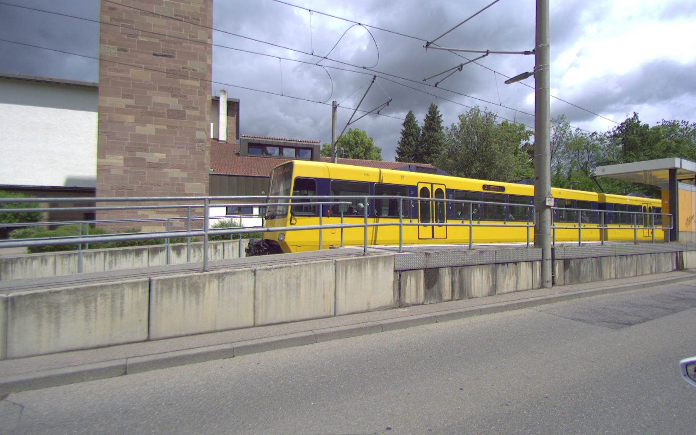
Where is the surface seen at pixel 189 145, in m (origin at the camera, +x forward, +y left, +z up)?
(19.27, 8.69, 3.89)

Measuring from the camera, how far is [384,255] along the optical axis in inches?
224

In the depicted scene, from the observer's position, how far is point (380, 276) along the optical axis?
223 inches

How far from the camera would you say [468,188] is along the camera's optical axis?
48.1 ft

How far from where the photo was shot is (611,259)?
31.2 ft

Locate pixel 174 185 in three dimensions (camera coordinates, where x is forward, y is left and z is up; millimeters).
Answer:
(19021, 9359, 1761)

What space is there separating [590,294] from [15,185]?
36.4m

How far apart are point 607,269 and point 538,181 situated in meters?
3.61

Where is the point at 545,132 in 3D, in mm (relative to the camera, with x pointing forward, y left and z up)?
(7921, -4324, 1864)

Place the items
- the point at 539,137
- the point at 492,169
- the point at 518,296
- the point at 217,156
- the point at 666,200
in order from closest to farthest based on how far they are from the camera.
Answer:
1. the point at 518,296
2. the point at 539,137
3. the point at 666,200
4. the point at 492,169
5. the point at 217,156

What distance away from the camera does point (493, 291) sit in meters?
7.10

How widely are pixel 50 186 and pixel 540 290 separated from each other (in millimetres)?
33815

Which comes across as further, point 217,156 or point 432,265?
point 217,156

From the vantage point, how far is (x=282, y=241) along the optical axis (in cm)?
1078

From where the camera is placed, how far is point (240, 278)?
455cm

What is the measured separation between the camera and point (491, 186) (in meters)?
15.5

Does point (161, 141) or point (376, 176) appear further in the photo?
point (161, 141)

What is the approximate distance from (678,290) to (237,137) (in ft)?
93.6

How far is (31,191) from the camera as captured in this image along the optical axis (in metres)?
27.2

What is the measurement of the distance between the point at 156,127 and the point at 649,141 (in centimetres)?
4904

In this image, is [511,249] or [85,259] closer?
[511,249]

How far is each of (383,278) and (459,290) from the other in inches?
68.2

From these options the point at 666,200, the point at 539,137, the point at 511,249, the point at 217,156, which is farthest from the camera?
the point at 217,156
